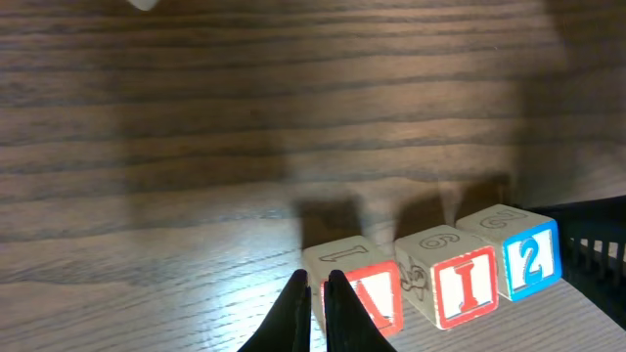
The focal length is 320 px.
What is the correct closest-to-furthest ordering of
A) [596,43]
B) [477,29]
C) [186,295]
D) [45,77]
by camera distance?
[45,77] → [186,295] → [477,29] → [596,43]

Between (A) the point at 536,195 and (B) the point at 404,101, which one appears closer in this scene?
(B) the point at 404,101

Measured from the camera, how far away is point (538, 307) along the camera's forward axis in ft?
0.600

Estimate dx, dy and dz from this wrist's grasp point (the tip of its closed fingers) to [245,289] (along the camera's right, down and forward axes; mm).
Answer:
(-28, 14, 39)

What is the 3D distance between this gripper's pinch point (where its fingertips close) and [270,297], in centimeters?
5.0

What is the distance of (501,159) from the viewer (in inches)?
6.35

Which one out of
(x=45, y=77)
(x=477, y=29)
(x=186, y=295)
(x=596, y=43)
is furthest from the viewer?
(x=596, y=43)

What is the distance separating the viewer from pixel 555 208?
0.487 feet

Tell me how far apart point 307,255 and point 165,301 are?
5.9cm

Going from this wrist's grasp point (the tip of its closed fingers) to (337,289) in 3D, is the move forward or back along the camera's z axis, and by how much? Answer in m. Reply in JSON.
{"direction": "back", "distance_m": 0.017}

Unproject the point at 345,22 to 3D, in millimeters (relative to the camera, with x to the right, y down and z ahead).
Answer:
(12, -63, 130)

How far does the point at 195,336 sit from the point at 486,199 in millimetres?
151

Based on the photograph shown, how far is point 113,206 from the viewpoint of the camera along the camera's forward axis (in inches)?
4.57

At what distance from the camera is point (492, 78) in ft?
0.504

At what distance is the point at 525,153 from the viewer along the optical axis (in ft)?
0.541

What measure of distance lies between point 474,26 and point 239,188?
0.427 ft

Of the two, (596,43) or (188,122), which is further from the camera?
(596,43)

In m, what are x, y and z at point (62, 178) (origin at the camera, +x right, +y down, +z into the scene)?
(-0.089, 0.001, 0.110)

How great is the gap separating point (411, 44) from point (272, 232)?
0.102 metres

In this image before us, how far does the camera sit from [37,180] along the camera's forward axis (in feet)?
0.356

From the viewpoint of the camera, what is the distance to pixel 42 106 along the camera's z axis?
106 mm

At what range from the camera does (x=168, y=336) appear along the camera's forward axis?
0.419 ft

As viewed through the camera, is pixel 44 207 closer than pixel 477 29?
Yes

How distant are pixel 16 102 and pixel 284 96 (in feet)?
0.295

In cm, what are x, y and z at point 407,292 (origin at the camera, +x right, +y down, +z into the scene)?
(4.2, 5.3, 14.5)

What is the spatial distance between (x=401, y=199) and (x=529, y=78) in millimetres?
92

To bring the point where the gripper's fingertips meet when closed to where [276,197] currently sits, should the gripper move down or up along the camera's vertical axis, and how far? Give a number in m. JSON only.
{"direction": "up", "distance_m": 0.025}
